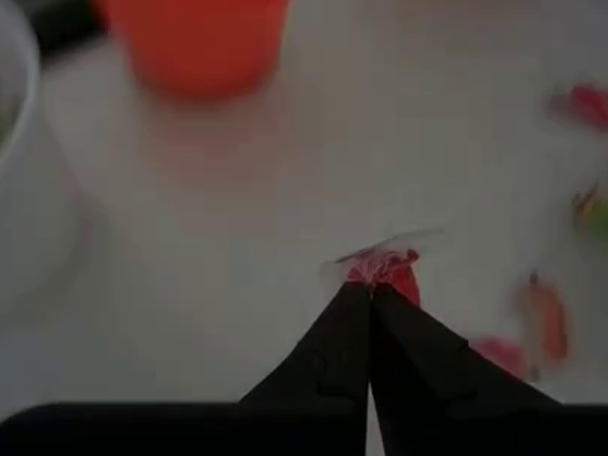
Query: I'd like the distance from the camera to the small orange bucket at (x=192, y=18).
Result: 10.2 in
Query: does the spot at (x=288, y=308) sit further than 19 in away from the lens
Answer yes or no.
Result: No
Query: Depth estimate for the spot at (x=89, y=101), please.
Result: 12.9 in
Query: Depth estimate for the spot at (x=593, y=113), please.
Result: 14.3 in
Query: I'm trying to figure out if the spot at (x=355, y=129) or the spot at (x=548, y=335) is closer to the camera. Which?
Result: The spot at (x=548, y=335)
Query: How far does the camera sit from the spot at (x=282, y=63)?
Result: 14.1 in
